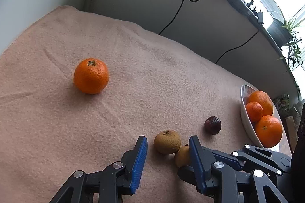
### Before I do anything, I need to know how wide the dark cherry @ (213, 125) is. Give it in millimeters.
25 mm

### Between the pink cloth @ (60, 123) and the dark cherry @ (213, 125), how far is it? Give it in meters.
0.17 m

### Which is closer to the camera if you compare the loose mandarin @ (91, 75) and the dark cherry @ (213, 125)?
The loose mandarin

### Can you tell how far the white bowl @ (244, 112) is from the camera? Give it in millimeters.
214 mm

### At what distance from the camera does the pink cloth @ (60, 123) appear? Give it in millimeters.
91 mm

